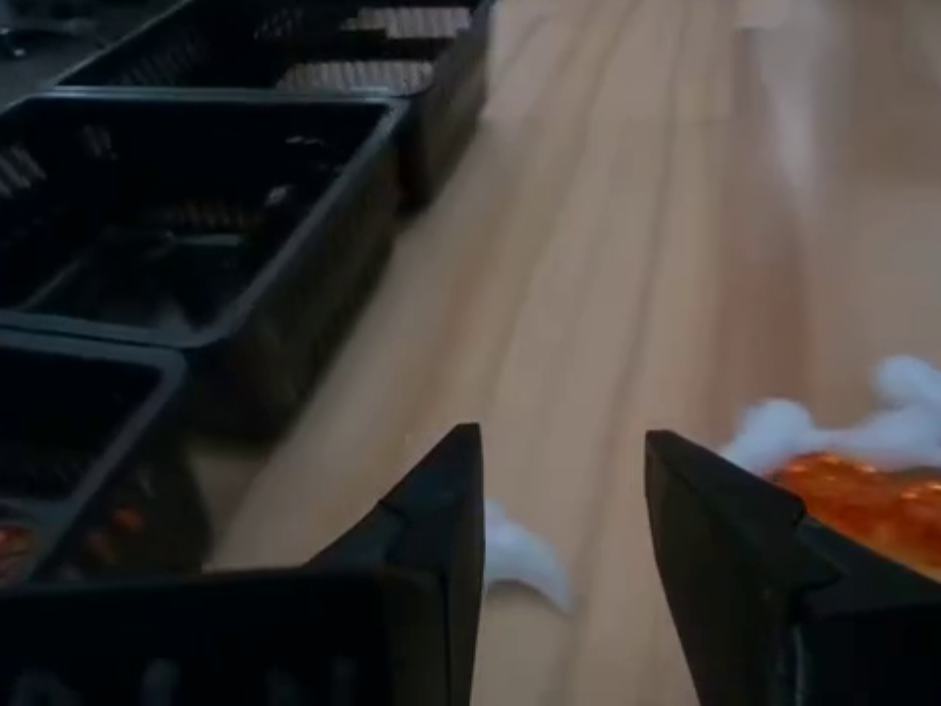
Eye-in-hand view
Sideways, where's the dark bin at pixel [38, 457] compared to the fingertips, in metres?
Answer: Close to 0.141 metres to the left.
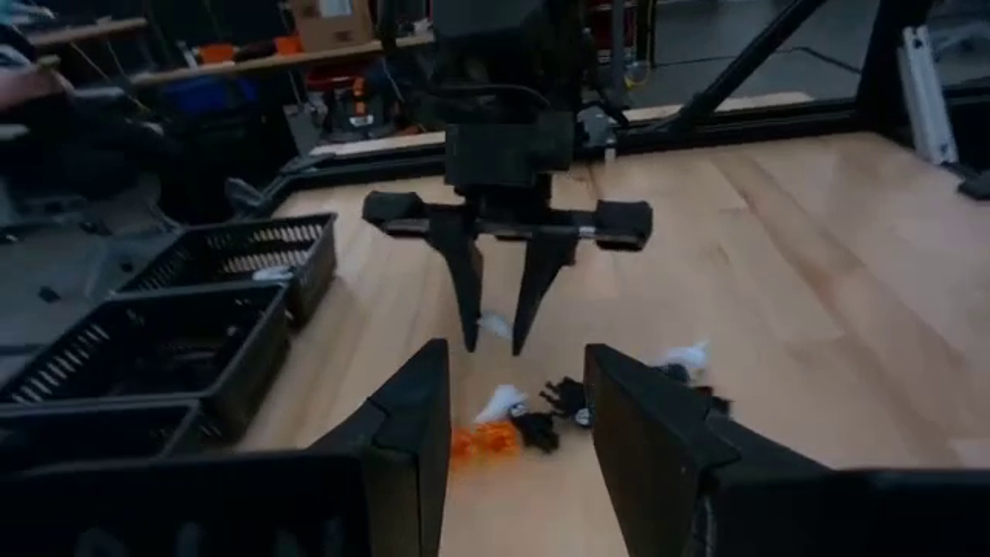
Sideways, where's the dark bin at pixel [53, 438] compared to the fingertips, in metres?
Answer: Close to 0.259 metres to the left.
